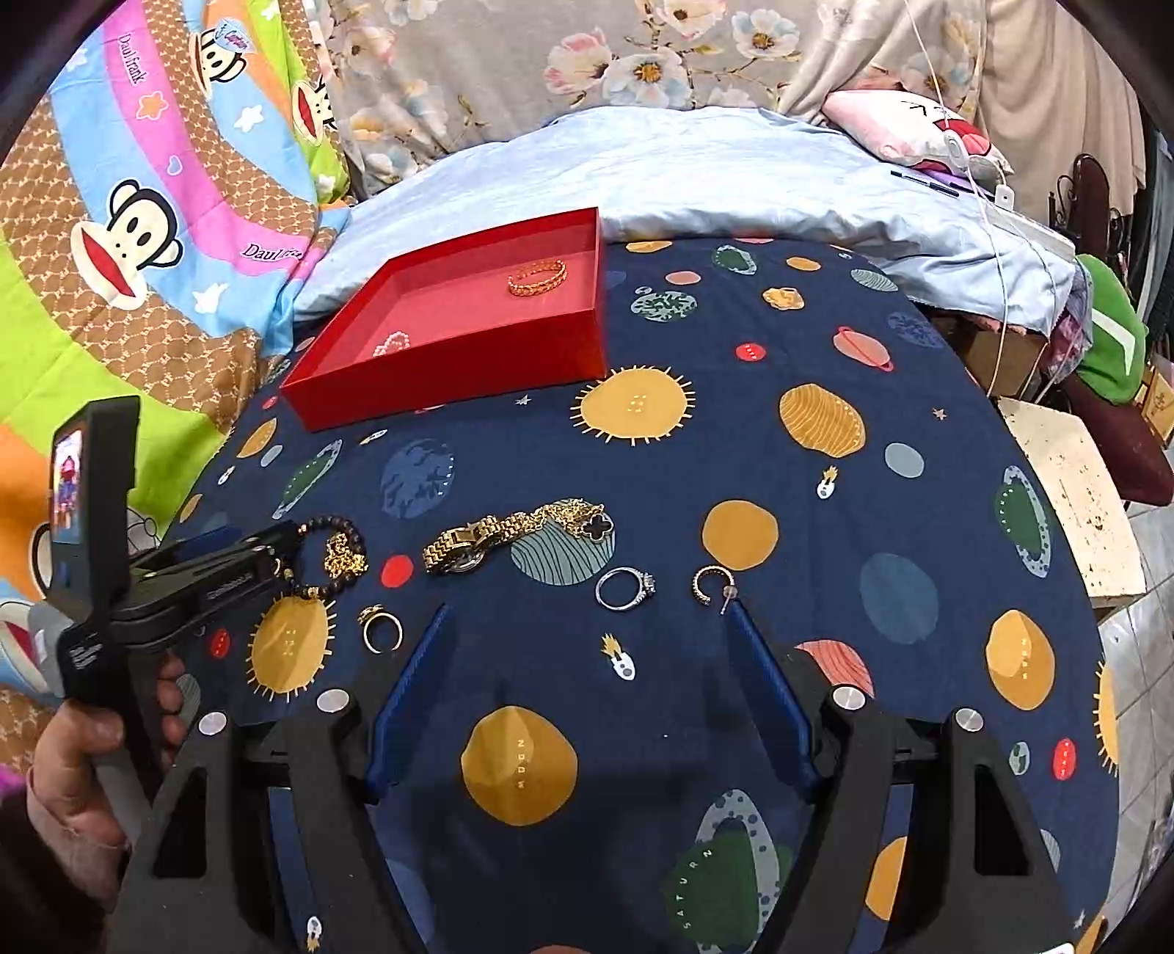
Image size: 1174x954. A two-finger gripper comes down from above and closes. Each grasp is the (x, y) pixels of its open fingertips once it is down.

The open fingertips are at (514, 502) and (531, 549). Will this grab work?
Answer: No

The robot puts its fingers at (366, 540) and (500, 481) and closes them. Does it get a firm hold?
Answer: No

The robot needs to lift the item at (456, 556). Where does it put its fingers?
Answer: [[459, 521], [477, 575]]

